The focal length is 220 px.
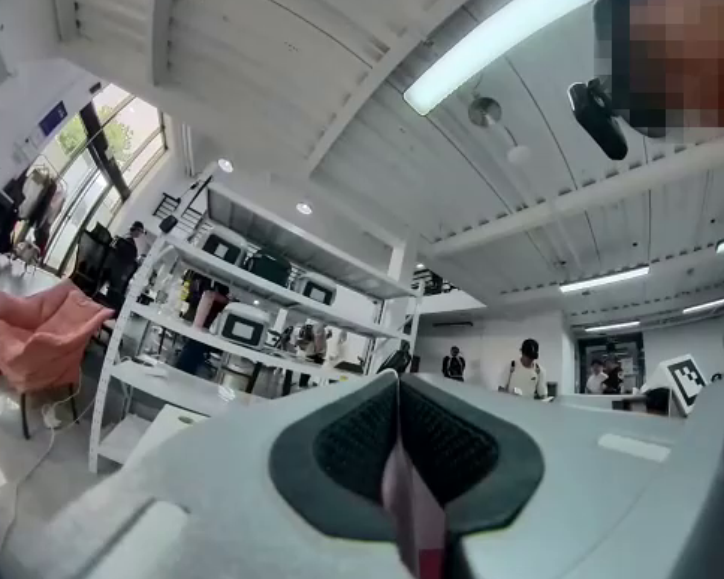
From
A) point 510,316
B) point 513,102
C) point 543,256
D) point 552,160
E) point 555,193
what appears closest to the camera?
point 513,102

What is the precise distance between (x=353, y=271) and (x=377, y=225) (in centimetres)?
95.0

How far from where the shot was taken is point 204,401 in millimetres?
1212

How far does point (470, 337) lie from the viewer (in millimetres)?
5493

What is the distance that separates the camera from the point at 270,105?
1.709 metres

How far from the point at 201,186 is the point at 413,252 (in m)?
2.383

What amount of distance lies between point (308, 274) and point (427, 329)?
559.6cm

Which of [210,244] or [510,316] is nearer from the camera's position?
[210,244]

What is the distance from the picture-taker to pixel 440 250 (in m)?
2.971

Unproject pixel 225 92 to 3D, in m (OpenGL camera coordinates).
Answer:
(-1.424, 1.855, -1.607)

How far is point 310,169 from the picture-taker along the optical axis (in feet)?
7.041

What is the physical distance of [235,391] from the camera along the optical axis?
1729mm

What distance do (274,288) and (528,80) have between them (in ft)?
7.434

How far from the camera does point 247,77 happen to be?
1448 millimetres

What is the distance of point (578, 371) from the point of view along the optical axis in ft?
14.275

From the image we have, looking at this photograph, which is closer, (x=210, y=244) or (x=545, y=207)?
(x=210, y=244)

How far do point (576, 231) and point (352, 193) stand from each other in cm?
283.7

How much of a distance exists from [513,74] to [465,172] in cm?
100.5

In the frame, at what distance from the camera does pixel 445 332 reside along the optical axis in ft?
20.096

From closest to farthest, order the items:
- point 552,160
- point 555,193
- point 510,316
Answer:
1. point 552,160
2. point 555,193
3. point 510,316

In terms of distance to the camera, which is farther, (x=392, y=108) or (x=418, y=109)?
(x=392, y=108)

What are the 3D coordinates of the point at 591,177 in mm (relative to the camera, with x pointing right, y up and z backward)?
(2129, 1028, -1306)

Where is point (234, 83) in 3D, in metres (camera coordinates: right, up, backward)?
(-1.282, 1.857, -1.514)
